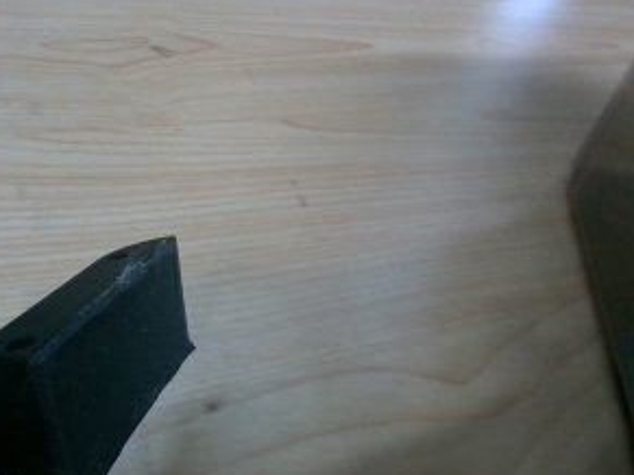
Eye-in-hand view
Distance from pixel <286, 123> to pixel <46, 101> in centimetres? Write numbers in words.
Eight centimetres
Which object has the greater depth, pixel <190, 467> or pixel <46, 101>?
Pixel <46, 101>
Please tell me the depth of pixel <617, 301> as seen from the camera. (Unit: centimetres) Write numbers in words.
Fourteen centimetres
